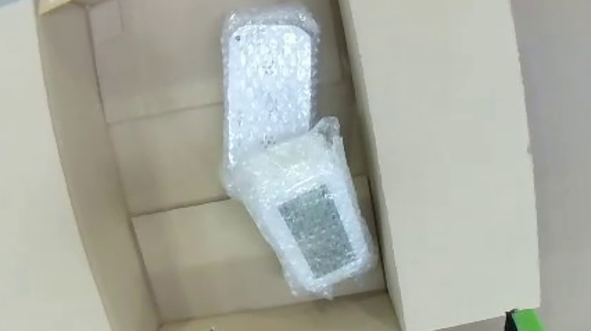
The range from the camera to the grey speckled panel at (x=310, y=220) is 40.1 centimetres.
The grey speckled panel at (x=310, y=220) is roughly 4.0 centimetres across.
